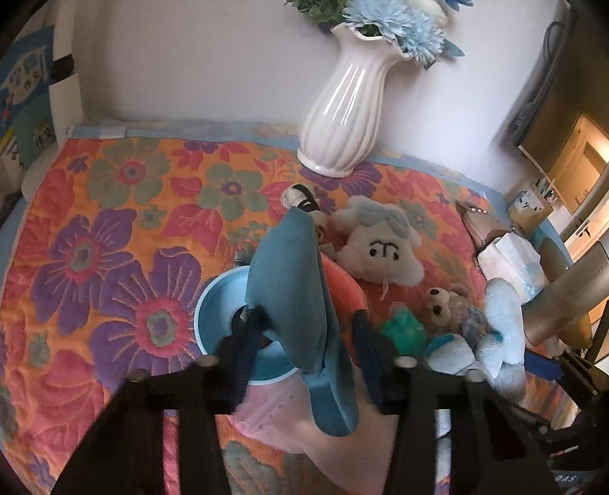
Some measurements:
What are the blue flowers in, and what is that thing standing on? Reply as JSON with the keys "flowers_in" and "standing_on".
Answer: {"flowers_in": "white vase", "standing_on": "table with a floral cloth"}
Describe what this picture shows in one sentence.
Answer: A black gripper is at a blue soft item above a light blue round container, on a table with a colourful floral cloth, several soft toys and a white vase of flowers.
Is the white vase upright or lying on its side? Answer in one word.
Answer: Upright
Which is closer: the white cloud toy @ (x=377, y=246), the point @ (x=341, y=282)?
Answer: The point @ (x=341, y=282).
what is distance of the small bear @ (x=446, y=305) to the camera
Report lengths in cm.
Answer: 16 centimetres.
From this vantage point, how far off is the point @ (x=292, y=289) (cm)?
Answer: 10 centimetres.
